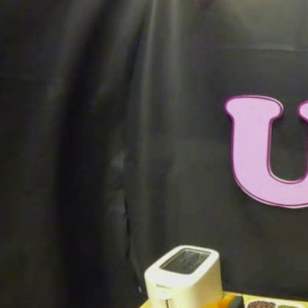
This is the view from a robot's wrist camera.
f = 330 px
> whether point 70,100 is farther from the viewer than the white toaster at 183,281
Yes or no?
Yes
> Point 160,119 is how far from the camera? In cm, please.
86.2 centimetres
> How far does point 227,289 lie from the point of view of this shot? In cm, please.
77.8 centimetres
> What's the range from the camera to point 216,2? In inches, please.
30.2 inches
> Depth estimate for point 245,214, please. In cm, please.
74.1 centimetres
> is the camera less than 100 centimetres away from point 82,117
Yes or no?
Yes
